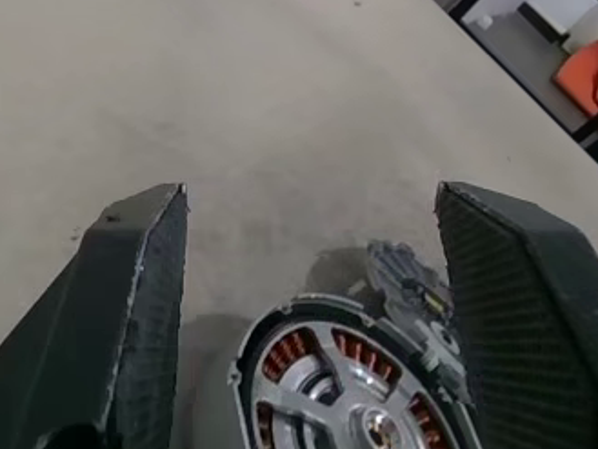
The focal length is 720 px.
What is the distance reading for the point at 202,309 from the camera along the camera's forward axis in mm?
236

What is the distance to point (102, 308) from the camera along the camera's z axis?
7.1cm

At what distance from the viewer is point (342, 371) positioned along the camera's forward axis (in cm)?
21.8

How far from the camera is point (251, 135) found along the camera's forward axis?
31.5 cm

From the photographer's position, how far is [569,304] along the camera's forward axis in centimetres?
7.2

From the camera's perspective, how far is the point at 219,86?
0.32 meters

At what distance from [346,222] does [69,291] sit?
0.25 meters

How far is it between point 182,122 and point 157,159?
0.03 meters

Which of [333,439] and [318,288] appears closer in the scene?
[333,439]

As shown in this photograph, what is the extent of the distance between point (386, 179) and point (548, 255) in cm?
28.7

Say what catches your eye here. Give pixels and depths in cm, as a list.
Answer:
- spoked rotor (358, 435): 20.5 cm

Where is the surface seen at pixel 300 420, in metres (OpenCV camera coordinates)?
(0.000, 0.053, 0.202)

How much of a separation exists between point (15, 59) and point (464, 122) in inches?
12.28

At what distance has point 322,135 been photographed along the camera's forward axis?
1.157 ft

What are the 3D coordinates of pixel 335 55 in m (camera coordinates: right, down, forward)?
(0.021, -0.100, 0.419)

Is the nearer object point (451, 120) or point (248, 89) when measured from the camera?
point (248, 89)

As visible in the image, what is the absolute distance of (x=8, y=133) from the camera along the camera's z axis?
0.23 m

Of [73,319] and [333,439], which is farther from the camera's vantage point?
[333,439]
